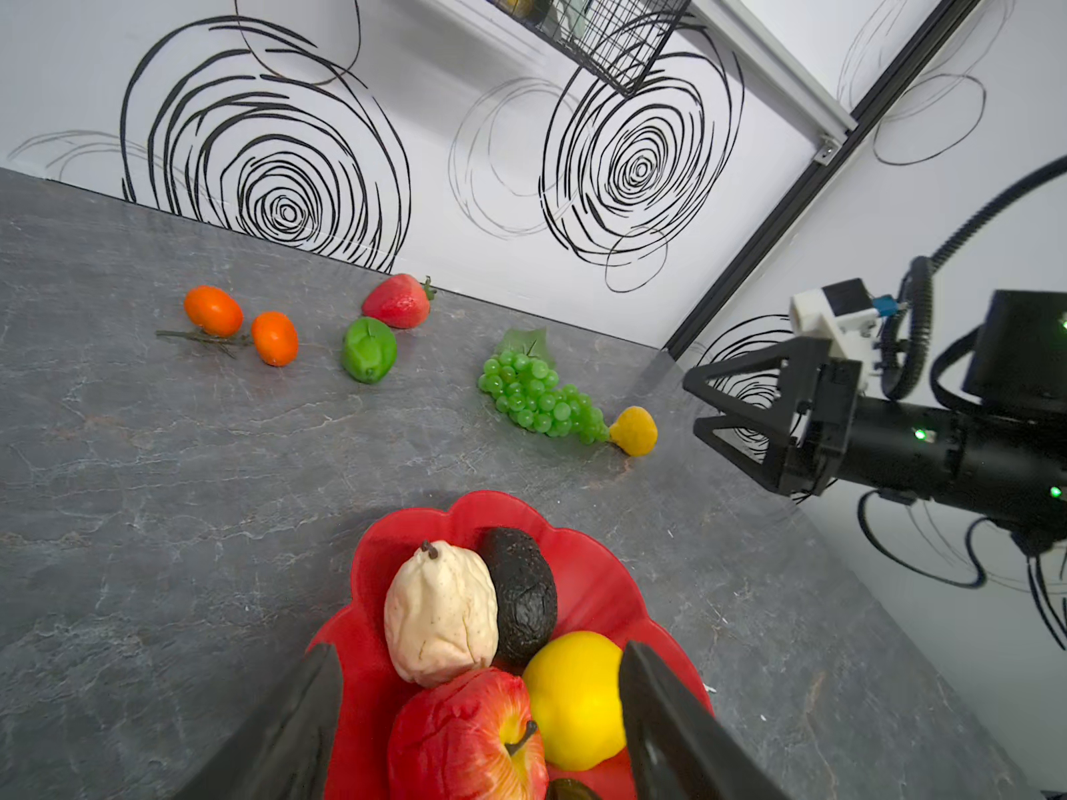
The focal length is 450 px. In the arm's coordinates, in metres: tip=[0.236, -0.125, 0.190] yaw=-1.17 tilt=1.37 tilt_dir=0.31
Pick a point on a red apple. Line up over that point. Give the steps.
Red apple: at (466, 745)
Where the gripper would land: below the picture
Gap right in the picture ≈ 0.053 m
Gap up in the picture ≈ 0.022 m
Picture right, in the arm's axes = (cos(yaw), sin(yaw)) = (cos(-1.17), sin(-1.17)) = (0.390, -0.921)
Picture up, in the arm's axes = (-sin(yaw), cos(yaw)) = (0.921, 0.390)
Move = gap right · picture right + gap up · picture up = 0.053 · (0.390, -0.921) + 0.022 · (0.921, 0.390) = (0.041, -0.040) m
New position = tip + move = (0.236, -0.125) + (0.041, -0.040) = (0.277, -0.165) m
Length of the move = √(0.041² + (-0.040)²) = 0.057 m
Lined up already (within 0.02 m)? 0.057 ≥ 0.02, so no
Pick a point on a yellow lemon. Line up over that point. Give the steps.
Yellow lemon: at (573, 671)
Where the gripper would land: below the picture
Gap right in the picture ≈ 0.123 m
Gap up in the picture ≈ 0.066 m
Picture right, in the arm's axes = (cos(yaw), sin(yaw)) = (cos(-1.17), sin(-1.17)) = (0.390, -0.921)
Picture up, in the arm's axes = (-sin(yaw), cos(yaw)) = (0.921, 0.390)
Move = gap right · picture right + gap up · picture up = 0.123 · (0.390, -0.921) + 0.066 · (0.921, 0.390) = (0.109, -0.088) m
New position = tip + move = (0.236, -0.125) + (0.109, -0.088) = (0.345, -0.213) m
Length of the move = √(0.109² + (-0.088)²) = 0.140 m
Lined up already (within 0.02 m)? 0.140 ≥ 0.02, so no
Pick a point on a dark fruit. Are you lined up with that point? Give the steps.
Dark fruit: at (510, 551)
Where the gripper would land: below the picture
Gap right in the picture ≈ 0.090 m
Gap up in the picture ≈ 0.133 m
Picture right, in the arm's axes = (cos(yaw), sin(yaw)) = (cos(-1.17), sin(-1.17)) = (0.390, -0.921)
Picture up, in the arm's axes = (-sin(yaw), cos(yaw)) = (0.921, 0.390)
Move = gap right · picture right + gap up · picture up = 0.090 · (0.390, -0.921) + 0.133 · (0.921, 0.390) = (0.158, -0.031) m
New position = tip + move = (0.236, -0.125) + (0.158, -0.031) = (0.394, -0.156) m
Length of the move = √(0.158² + (-0.031)²) = 0.161 m
Lined up (within 0.02 m)? 0.161 ≥ 0.02, so no
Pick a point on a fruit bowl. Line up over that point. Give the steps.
Fruit bowl: at (599, 595)
Where the gripper would land: below the picture
Gap right in the picture ≈ 0.178 m
Gap up in the picture ≈ 0.135 m
Picture right, in the arm's axes = (cos(yaw), sin(yaw)) = (cos(-1.17), sin(-1.17)) = (0.390, -0.921)
Picture up, in the arm's axes = (-sin(yaw), cos(yaw)) = (0.921, 0.390)
Move = gap right · picture right + gap up · picture up = 0.178 · (0.390, -0.921) + 0.135 · (0.921, 0.390) = (0.194, -0.111) m
New position = tip + move = (0.236, -0.125) + (0.194, -0.111) = (0.430, -0.236) m
Length of the move = √(0.194² + (-0.111)²) = 0.224 m
Lined up already (within 0.02 m)? 0.224 ≥ 0.02, so no
